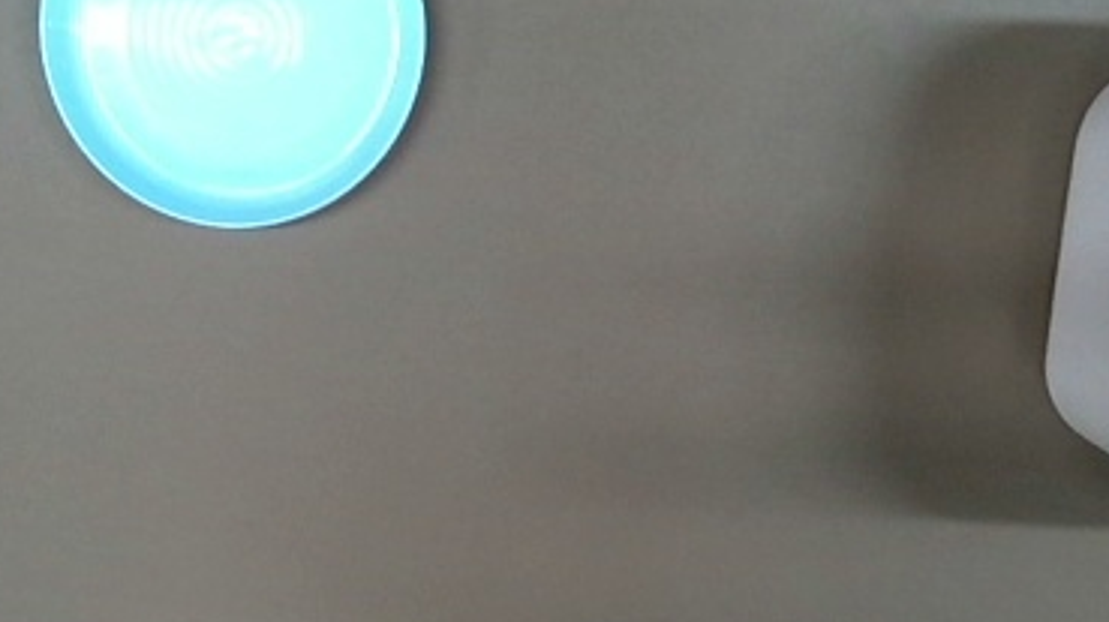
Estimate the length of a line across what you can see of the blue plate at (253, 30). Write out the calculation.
Actual size ≈ 18.5 cm
Edges: (40, 30), (425, 30)
Apparent size = 425 - 40 = 385 px
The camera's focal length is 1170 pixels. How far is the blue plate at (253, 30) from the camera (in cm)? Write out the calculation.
Distance from the camera = focal length * actual size / apparent size = 1170 * 18.5 / 385 = 56.2 cm
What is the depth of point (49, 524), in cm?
61.9
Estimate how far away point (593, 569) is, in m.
0.624
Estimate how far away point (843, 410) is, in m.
0.609
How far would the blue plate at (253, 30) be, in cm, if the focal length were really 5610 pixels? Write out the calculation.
Distance from the camera = focal length * actual size / apparent size = 5610 * 18.5 / 385 = 269.6 cm
